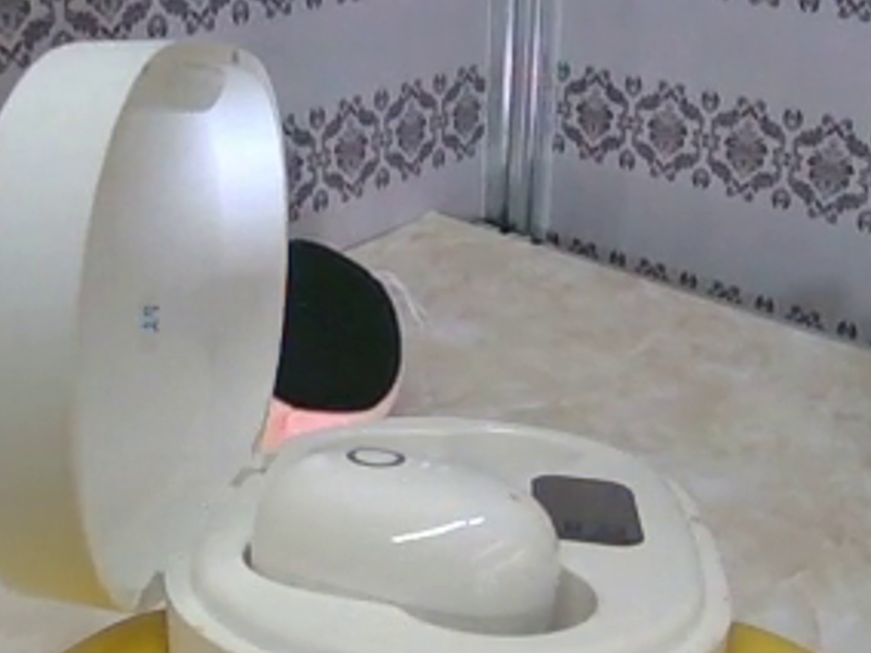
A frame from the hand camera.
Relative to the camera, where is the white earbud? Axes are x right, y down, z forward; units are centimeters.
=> (0.0, 1.9, 8.4)
